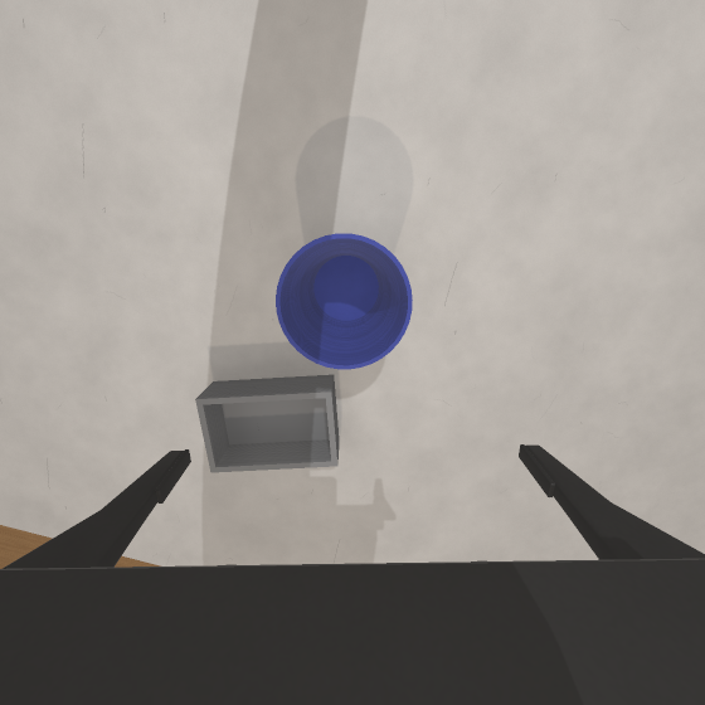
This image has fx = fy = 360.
[request] Can you tell how far the cup seen at (344,301) is from the camera? A rough figure will do.
[reply] 32 centimetres
[request] what is distance of the point at (473,134) to the camera
A rough figure will do.
[reply] 29 centimetres
[request] What's the depth to the tray seen at (270,423)? A rough figure will do.
[reply] 36 centimetres
[request] From where this photo was taken, how far away is the point at (500,468)? A rough figure will do.
[reply] 38 centimetres
[request] distance camera the point at (429,387)
A rough figure will do.
[reply] 35 centimetres
